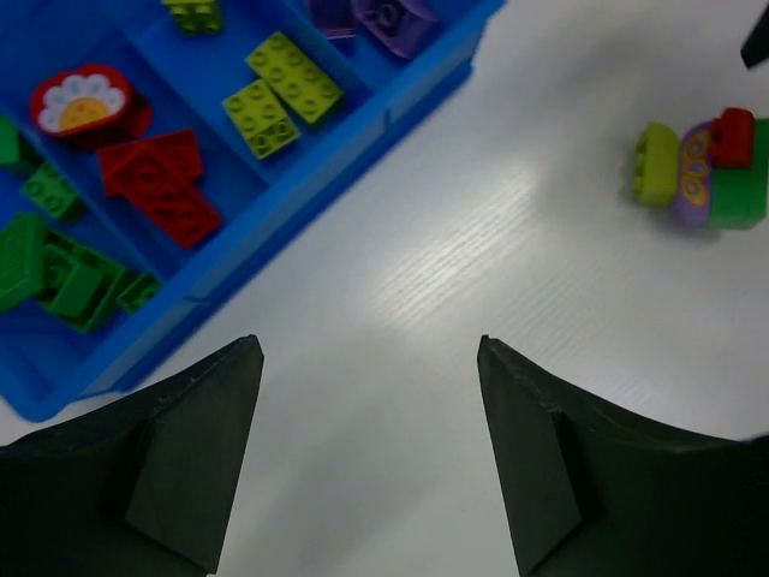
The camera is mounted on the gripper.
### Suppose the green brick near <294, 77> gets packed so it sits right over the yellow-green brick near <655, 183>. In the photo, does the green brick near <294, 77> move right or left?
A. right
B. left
A

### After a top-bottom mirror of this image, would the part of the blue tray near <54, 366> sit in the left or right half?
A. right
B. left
B

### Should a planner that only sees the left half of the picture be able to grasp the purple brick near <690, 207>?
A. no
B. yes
A

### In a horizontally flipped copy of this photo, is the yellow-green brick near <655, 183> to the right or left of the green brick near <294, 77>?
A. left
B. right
A

